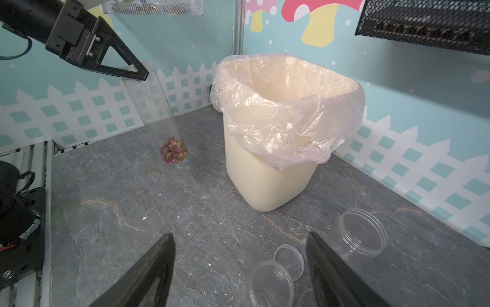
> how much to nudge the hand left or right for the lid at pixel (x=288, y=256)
9.2 centimetres right.
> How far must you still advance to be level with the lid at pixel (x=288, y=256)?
Estimated 15.3 centimetres.
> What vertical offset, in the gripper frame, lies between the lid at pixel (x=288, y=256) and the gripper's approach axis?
I'd say 24.0 centimetres down.
